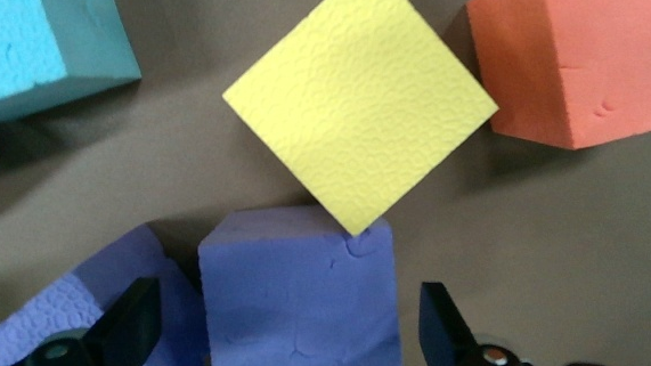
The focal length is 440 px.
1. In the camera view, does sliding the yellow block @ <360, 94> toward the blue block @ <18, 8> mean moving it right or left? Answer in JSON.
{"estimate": "left"}
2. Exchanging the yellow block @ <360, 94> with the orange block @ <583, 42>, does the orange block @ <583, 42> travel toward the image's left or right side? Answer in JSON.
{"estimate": "left"}
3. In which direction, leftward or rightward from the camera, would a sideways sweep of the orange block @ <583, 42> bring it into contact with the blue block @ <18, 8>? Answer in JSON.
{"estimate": "leftward"}
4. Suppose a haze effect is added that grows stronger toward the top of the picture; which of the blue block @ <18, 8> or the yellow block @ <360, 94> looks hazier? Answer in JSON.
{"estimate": "the blue block"}
